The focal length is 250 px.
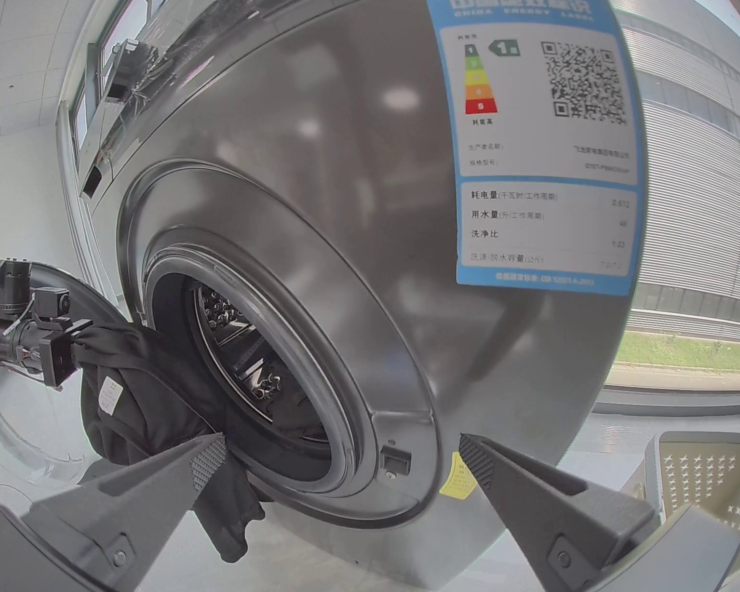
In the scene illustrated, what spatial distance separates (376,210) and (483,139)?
1.80 inches

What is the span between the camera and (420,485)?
6.11 inches

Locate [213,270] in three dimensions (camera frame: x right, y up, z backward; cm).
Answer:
(-10.8, 1.9, -15.5)

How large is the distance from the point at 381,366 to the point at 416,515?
16.4 centimetres

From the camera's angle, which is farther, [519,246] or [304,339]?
[304,339]

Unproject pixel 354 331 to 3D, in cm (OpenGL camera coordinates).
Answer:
(-0.8, -1.8, -12.6)

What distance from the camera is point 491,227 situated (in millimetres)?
82

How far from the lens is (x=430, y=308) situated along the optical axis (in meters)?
0.10

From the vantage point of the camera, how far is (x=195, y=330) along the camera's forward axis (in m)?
0.32

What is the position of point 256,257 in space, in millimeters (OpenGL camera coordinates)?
(-65, 23, -134)

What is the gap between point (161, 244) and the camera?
176mm

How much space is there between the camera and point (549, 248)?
7.7cm

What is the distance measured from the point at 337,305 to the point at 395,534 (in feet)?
0.90

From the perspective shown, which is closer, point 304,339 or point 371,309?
point 371,309

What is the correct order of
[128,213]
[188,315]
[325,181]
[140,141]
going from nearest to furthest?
1. [325,181]
2. [140,141]
3. [128,213]
4. [188,315]

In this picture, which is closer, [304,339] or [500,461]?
[500,461]

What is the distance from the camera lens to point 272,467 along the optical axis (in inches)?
11.52

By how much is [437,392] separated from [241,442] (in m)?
0.35

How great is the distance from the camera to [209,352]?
13.49 inches

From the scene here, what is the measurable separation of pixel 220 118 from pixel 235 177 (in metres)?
0.03

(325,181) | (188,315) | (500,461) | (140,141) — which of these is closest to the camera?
(500,461)

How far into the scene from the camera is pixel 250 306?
0.15 metres

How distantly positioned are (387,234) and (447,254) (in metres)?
0.02
